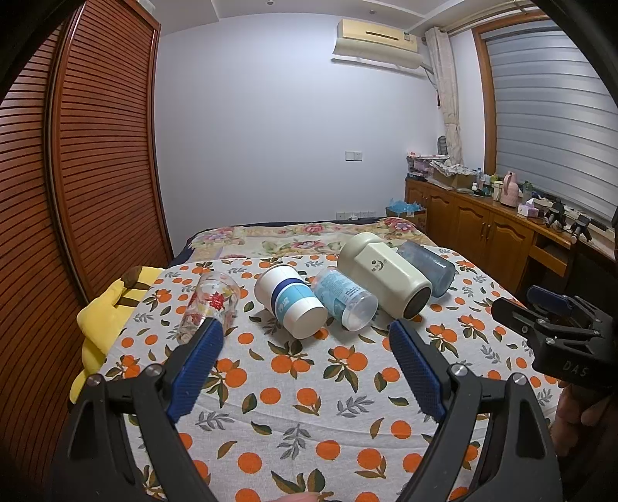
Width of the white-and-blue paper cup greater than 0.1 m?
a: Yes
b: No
b
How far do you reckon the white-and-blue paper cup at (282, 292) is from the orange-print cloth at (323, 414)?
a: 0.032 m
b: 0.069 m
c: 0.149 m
c
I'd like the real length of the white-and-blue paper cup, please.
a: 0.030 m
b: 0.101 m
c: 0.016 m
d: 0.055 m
b
